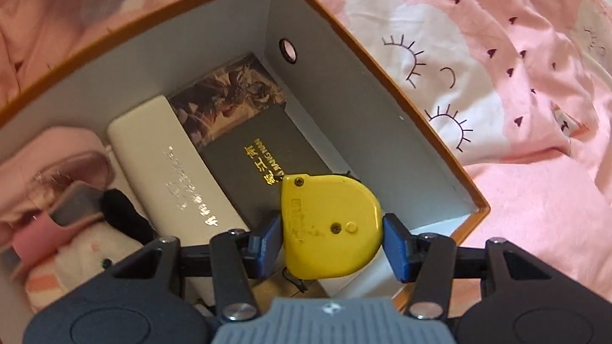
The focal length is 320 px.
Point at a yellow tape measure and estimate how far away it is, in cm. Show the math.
Location: (330, 213)
Edges: (329, 174), (334, 277)
Span in pixels = √((334 - 329)² + (277 - 174)²) = 103 px
Physical span ≈ 4.8 cm
Depth = focal length × physical span / span in pixels = 320 × 4.8 / 103 = 14.9 cm
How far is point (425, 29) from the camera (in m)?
0.309
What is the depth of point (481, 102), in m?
0.323
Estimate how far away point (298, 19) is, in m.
0.210
